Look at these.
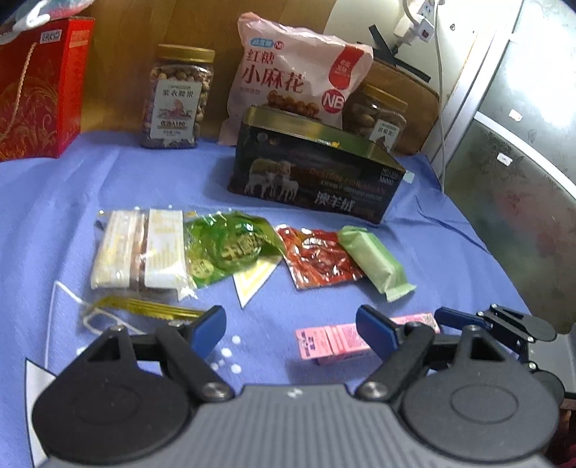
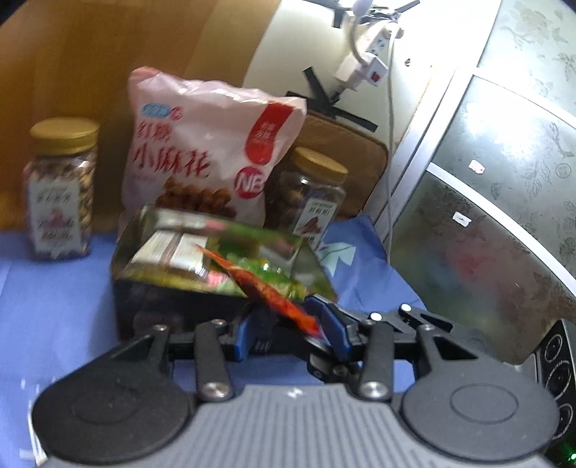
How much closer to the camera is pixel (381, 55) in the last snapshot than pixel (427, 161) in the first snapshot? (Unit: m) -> 0.251 m
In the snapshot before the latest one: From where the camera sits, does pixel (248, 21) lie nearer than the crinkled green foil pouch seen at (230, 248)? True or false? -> false
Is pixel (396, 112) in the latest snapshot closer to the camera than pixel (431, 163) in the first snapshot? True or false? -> true
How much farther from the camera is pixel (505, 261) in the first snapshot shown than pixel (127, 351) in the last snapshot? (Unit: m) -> 0.408 m
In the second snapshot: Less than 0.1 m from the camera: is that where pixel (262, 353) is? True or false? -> false
